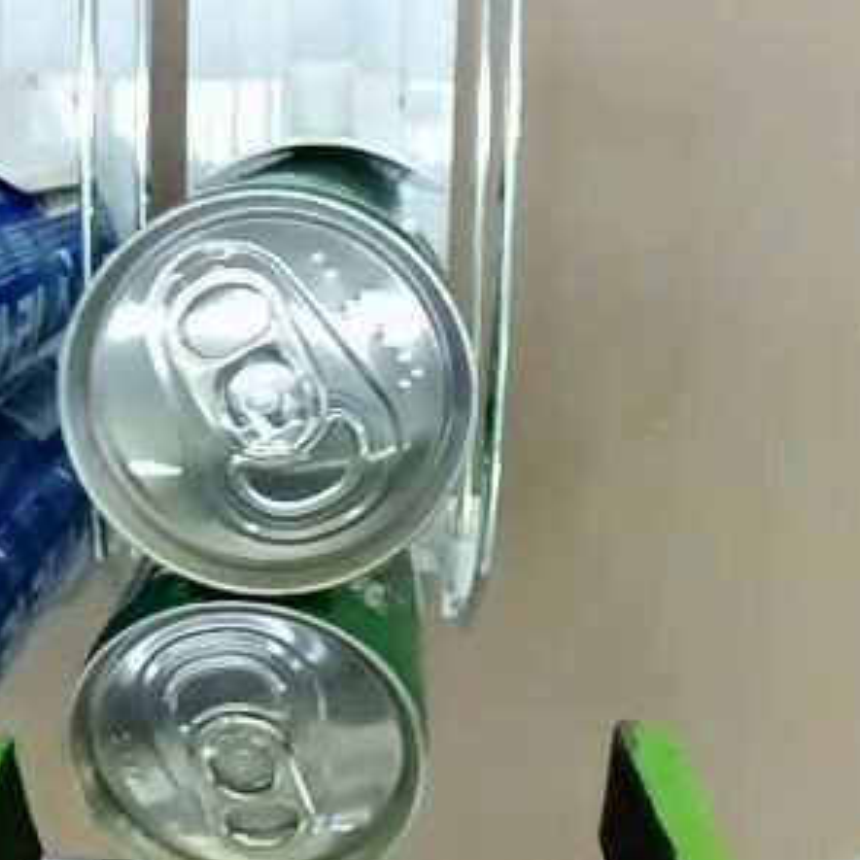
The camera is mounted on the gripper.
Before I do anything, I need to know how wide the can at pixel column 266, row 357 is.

5.0 centimetres.

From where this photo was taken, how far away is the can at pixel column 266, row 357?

12.6 centimetres.

